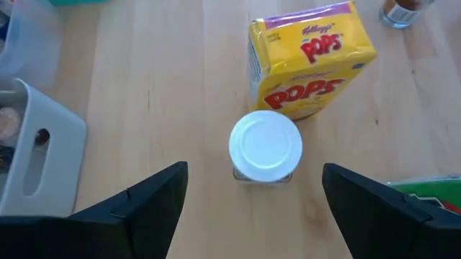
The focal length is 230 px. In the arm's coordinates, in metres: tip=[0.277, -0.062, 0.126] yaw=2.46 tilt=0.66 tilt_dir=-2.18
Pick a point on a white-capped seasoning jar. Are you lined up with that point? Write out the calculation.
White-capped seasoning jar: at (266, 144)
Spot straight below the gripper: (252, 179)
Error right in the picture ≈ 0.009 m
Error up in the picture ≈ 0.021 m
Picture right, in the arm's axes = (cos(yaw), sin(yaw)) = (cos(2.46), sin(2.46)) = (-0.777, 0.630)
Picture up, in the arm's axes = (-sin(yaw), cos(yaw)) = (-0.630, -0.777)
Move = error right · picture right + error up · picture up = 0.009 · (-0.777, 0.630) + 0.021 · (-0.630, -0.777) = (-0.020, -0.011) m
Goal = tip + move = (0.277, -0.062) + (-0.020, -0.011) = (0.257, -0.073) m
Distance to move = √((-0.020)² + (-0.011)²) = 0.023 m
Lined up (within 0.02 m)? 0.023 ≥ 0.02, so no
